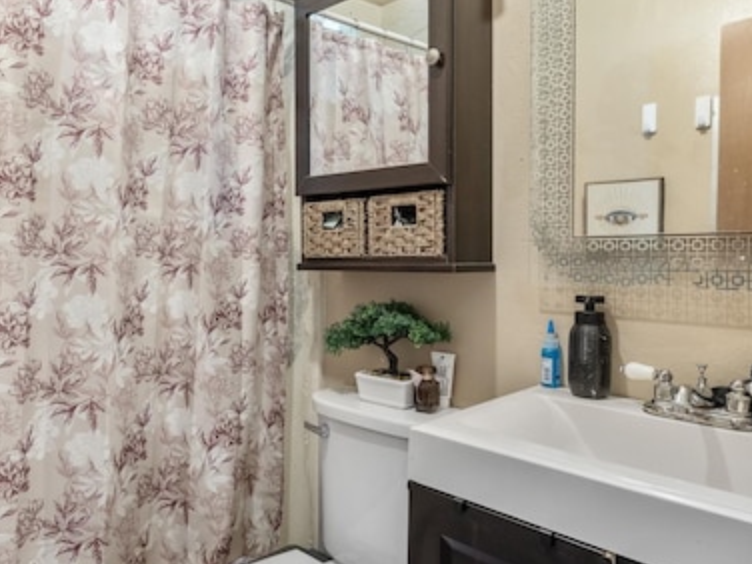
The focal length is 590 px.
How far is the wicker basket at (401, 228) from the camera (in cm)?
128.1
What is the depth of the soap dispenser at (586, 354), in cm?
111.4
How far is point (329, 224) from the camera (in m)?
1.447
